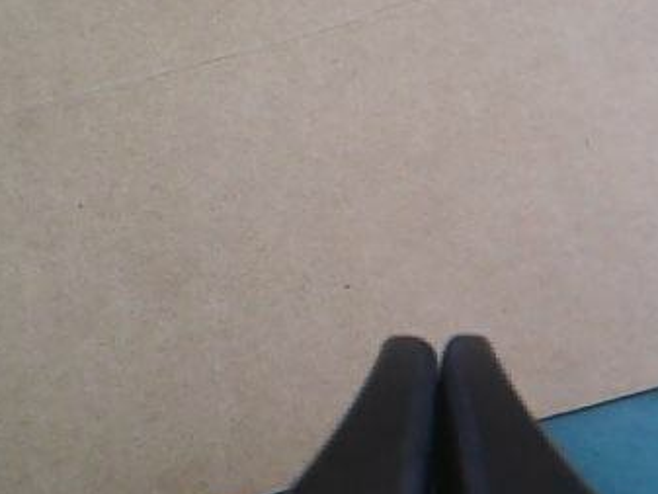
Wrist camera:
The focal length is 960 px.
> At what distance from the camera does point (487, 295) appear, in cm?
20.8
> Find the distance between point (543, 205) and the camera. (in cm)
21.1
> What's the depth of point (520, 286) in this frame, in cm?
20.8
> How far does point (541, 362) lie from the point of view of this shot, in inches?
8.0
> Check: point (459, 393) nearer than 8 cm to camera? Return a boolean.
false
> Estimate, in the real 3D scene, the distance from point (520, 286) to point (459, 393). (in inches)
4.3
